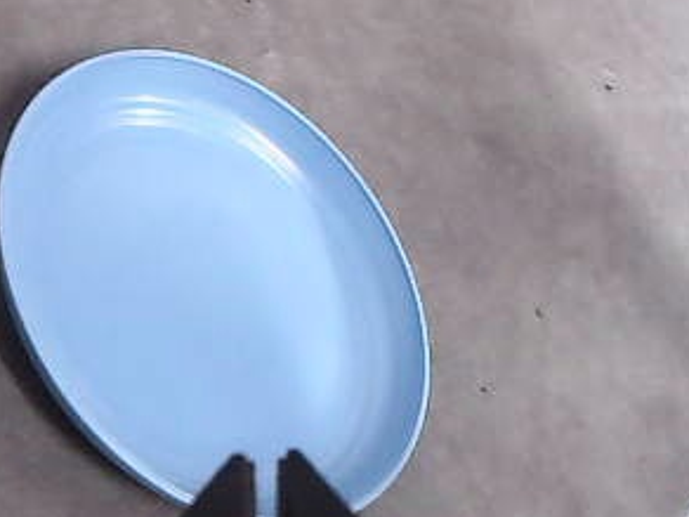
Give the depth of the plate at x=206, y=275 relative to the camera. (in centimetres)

About 42.3 cm.

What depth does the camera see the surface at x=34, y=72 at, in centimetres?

The depth is 41.9 cm.

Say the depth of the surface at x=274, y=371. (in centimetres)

Maybe 42.4 cm.

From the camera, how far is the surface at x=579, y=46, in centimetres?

I'd say 78.3 cm.

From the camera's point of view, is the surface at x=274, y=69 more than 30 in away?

no

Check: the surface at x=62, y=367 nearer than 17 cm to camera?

no

